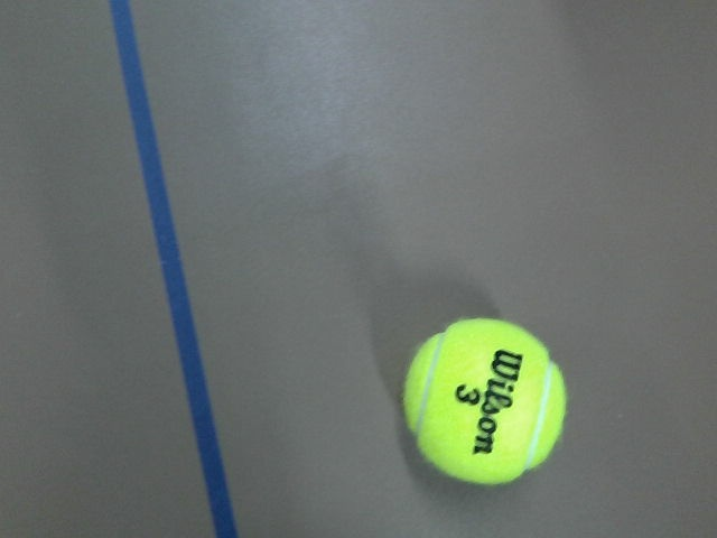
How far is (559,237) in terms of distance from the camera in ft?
0.908

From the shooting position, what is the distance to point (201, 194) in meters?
0.266

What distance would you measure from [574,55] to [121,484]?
326 mm

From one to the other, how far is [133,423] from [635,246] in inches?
10.83

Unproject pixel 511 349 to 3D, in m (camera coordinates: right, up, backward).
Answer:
(0.063, -0.034, -0.212)

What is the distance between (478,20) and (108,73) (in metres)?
0.202

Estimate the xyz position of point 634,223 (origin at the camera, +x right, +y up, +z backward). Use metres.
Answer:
(0.150, 0.024, -0.281)

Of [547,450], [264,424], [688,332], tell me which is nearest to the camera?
[547,450]

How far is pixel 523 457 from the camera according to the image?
20.6 cm

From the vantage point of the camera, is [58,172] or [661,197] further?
[661,197]

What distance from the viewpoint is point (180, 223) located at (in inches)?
10.37

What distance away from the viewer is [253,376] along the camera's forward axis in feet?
0.847

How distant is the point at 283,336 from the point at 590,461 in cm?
17.0

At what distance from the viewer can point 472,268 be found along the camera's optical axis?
27.1cm

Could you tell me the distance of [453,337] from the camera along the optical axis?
221 millimetres

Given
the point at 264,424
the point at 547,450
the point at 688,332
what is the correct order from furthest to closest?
the point at 688,332, the point at 264,424, the point at 547,450

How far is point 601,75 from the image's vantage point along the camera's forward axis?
288 millimetres

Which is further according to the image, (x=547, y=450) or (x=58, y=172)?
(x=58, y=172)

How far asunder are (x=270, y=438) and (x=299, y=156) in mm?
145

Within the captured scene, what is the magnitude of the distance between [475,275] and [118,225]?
18.5cm

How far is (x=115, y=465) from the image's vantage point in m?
0.249

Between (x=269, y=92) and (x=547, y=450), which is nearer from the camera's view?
(x=547, y=450)

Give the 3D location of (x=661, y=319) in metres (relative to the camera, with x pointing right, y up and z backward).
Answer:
(0.162, -0.028, -0.276)
